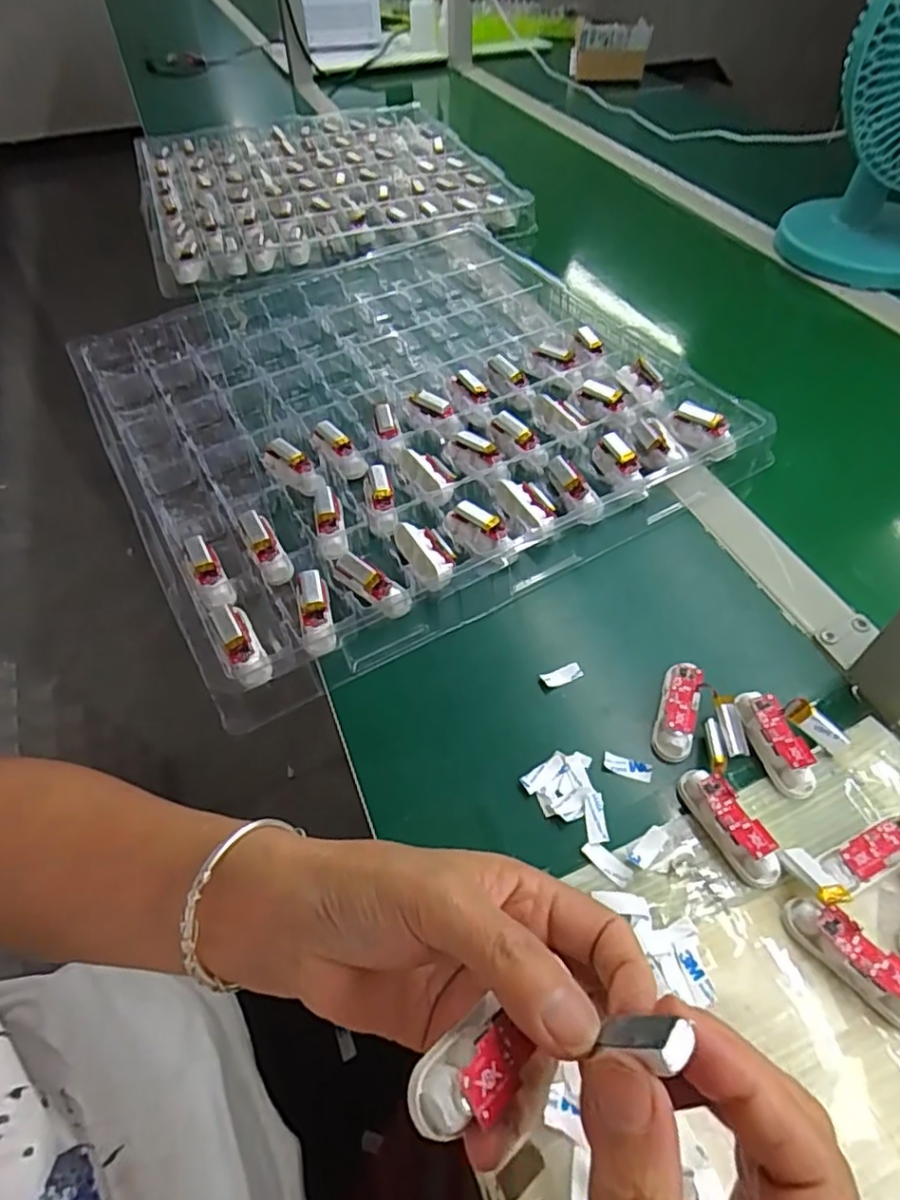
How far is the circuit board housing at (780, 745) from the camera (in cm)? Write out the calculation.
Edge pixels: (746, 692), (808, 798)
True size ≈ 6.9 cm
Size in pixels = sqrt((808 - 746)^2 + (798 - 692)^2) = 123 px
Focal length ≈ 620 px
Distance = focal length * true size / size in pixels = 620 * 6.9 / 123 = 34.8 cm
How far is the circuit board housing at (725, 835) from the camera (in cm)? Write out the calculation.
Edge pixels: (686, 772), (775, 885)
True size ≈ 7.4 cm
Size in pixels = sqrt((775 - 686)^2 + (885 - 772)^2) = 144 px
Distance = focal length * true size / size in pixels = 620 * 7.4 / 144 = 31.9 cm
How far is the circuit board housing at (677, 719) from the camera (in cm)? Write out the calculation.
Edge pixels: (687, 662), (666, 763)
True size ≈ 6.0 cm
Size in pixels = sqrt((687 - 666)^2 + (763 - 662)^2) = 103 px
Distance = focal length * true size / size in pixels = 620 * 6.0 / 103 = 36.1 cm
